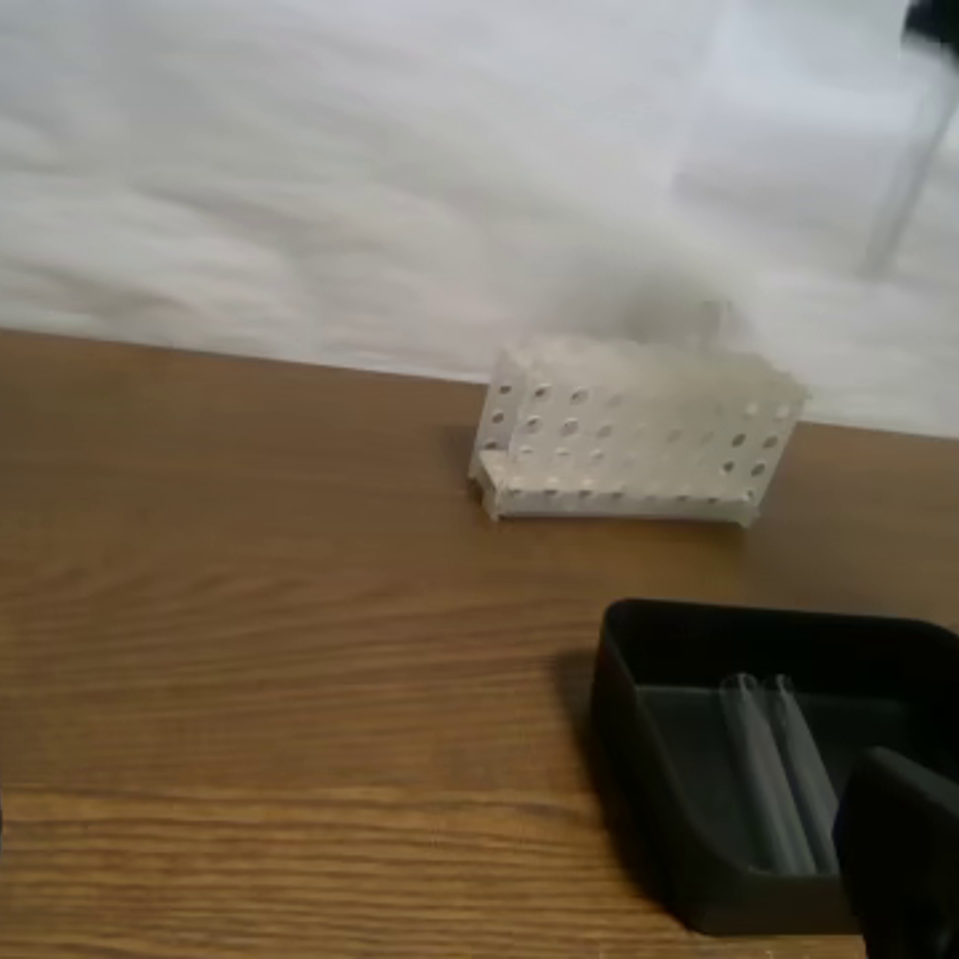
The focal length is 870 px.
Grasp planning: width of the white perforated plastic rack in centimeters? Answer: I'd put it at 10.2 centimetres.
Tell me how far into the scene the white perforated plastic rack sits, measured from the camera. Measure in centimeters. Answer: 49.2 centimetres or so.
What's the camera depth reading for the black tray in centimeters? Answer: The depth is 40.6 centimetres.
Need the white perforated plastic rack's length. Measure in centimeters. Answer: Roughly 18.3 centimetres.
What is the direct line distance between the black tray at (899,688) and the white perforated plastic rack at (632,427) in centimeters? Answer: 18.7 centimetres
